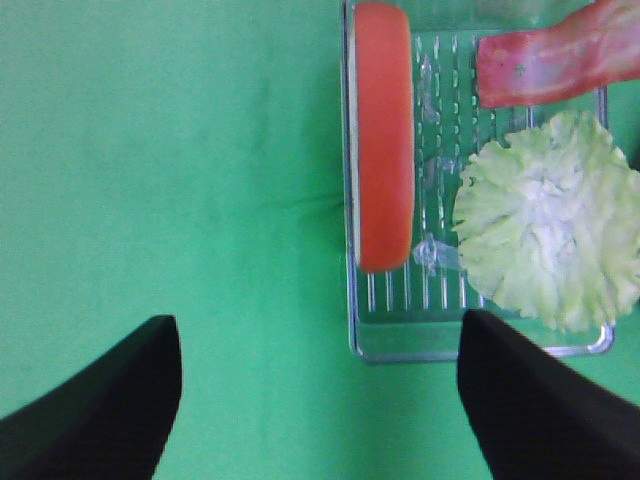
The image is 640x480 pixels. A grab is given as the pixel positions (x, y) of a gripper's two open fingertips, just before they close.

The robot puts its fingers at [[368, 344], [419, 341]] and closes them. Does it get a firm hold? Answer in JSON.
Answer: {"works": false, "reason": "too_narrow"}

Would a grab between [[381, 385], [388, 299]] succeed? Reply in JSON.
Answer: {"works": true}

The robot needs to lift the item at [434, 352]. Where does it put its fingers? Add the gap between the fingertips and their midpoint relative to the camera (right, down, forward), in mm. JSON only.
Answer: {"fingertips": [[393, 368], [395, 317]], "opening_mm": 29, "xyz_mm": [43, 71, 282]}

